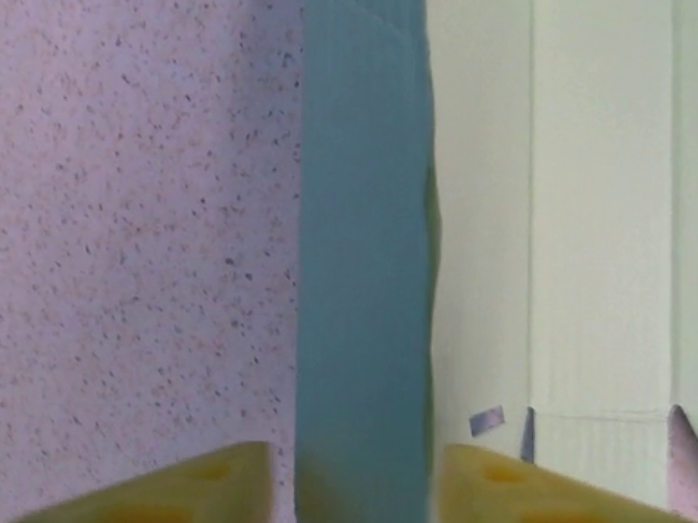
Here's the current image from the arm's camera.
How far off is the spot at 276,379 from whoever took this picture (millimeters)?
238mm.
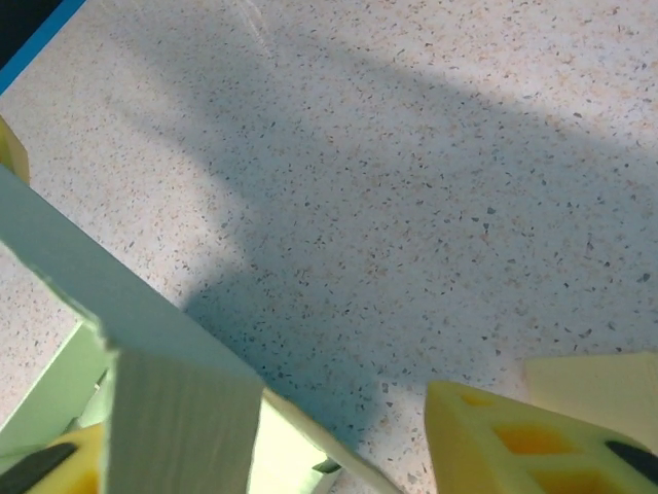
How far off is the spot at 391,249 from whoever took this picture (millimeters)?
224mm.
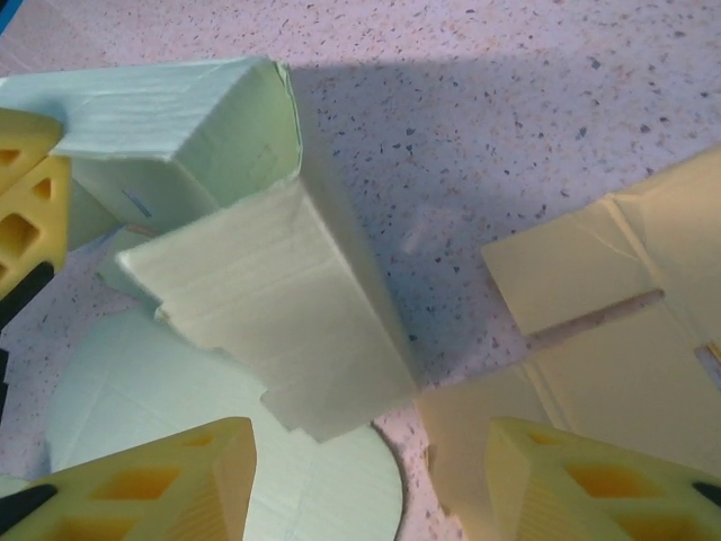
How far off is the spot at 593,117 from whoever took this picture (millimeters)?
166mm.
